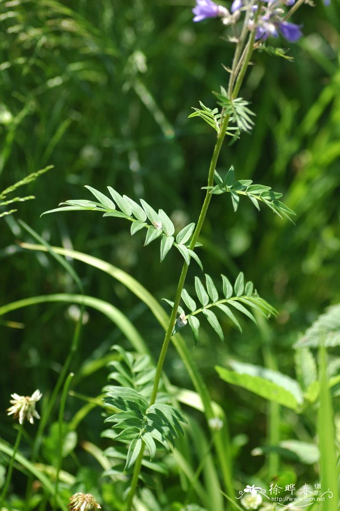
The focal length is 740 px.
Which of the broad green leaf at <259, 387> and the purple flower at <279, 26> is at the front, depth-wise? The nearer one is the purple flower.
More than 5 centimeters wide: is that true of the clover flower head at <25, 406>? No
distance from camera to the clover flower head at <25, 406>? 39.4 centimeters, roughly.
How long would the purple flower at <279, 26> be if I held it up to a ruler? It's about 2.2 centimeters long.
